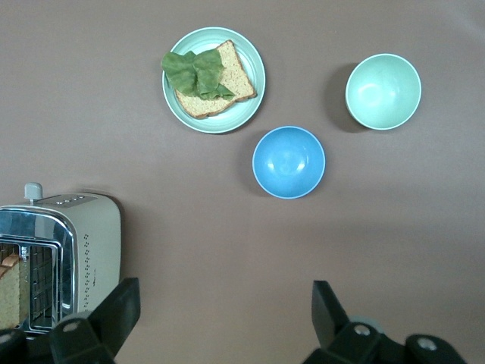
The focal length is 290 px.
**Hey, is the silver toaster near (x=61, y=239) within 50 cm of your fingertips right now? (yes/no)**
yes

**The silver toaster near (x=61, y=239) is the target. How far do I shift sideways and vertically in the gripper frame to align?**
left: 27.2 cm, then down: 4.5 cm

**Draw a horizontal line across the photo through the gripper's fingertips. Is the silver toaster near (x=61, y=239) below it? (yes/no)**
no

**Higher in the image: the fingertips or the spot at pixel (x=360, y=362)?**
the fingertips

